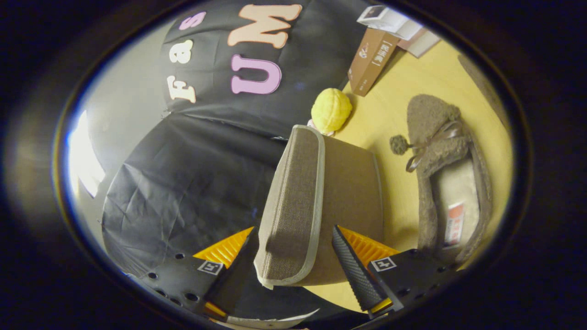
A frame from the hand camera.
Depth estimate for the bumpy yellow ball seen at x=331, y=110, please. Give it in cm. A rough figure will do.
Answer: Looks like 40 centimeters.
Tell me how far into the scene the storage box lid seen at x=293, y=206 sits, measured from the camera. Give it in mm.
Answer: 154 millimeters from the camera.
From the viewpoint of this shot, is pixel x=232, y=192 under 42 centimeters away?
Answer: no
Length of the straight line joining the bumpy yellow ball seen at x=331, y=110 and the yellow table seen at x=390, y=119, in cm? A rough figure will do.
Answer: Roughly 20 centimeters in a straight line.
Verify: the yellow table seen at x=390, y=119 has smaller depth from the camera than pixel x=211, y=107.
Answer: yes
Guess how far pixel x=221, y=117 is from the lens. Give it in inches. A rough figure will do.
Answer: Pixel x=221, y=117 sits about 40 inches away.
